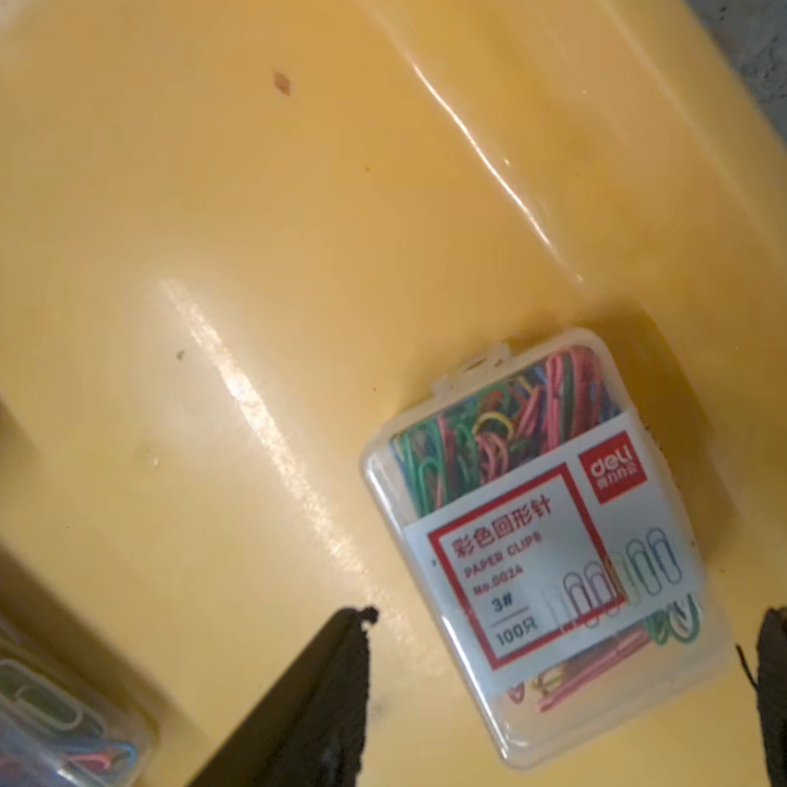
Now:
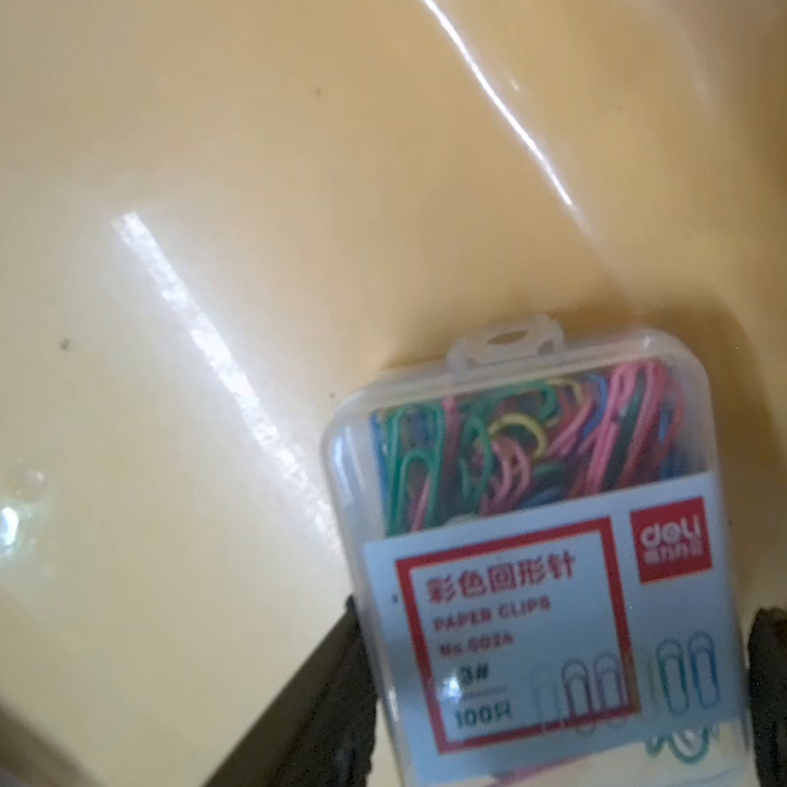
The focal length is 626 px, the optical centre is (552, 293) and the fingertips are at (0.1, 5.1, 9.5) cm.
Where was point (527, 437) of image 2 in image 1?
[499, 427]
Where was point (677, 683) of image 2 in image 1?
[647, 571]
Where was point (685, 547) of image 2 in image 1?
[624, 469]
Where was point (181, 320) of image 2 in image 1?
[263, 337]
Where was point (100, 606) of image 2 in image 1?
[194, 563]
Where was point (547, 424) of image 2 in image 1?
[512, 415]
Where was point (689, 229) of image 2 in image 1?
[627, 255]
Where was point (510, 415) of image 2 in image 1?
[484, 414]
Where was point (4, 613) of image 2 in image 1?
[120, 569]
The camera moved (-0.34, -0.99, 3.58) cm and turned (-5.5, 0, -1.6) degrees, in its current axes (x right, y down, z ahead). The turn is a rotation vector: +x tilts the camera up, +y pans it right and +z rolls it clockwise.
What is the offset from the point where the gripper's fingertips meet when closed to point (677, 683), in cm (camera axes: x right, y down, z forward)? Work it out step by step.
Same point in image 1: (647, 571)
Lens distortion: small
With the camera's turn undone = (647, 571) rotated by (5.5, 0, 1.6) degrees = (637, 504)
Parallax in y = 504 − 683 = -179 px
Pixels from centre = 504 − 293 = 211 px
Depth = (focal length × move down − pixels from centre × move ahead) / parallax = (626 × (-0.99) − 211 × 3.58) / (-179) = (-619.74 − 755.38) / (-179) = -1375.12 / (-179) = 7.7 cm
Right of the camera ≈ 1.5 cm
Down from the camera ≈ 4.5 cm
From the fingertips = (right, down, depth) − fingertips = (1.5, 4.5, 7.7) − (0.1, 5.1, 9.5) = (1.4, -0.6, -1.8) cm
Would the fingertips close on that exact spot? maybe
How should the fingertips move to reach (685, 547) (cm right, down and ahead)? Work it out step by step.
Same point in image 1: (624, 469)
Lens distortion: small
With the camera's turn undone = (624, 469) rotated by (5.5, 0, 1.6) degrees = (618, 408)
Parallax in y = 408 − 547 = -139 px
Pixels from centre = 408 − 293 = 115 px
Depth = (focal length × move down − pixels from centre × move ahead) / parallax = (626 × (-0.99) − 115 × 3.58) / (-139) = (-619.74 − 411.7) / (-139) = -1031.44 / (-139) = 7.4 cm
Right of the camera ≈ 1.6 cm
Down from the camera ≈ 2.8 cm
From the fingertips = (right, down, depth) − fingertips = (1.6, 2.8, 7.4) − (0.1, 5.1, 9.5) = (1.5, -2.3, -2.1) cm
Would the fingertips close on that exact spot? no
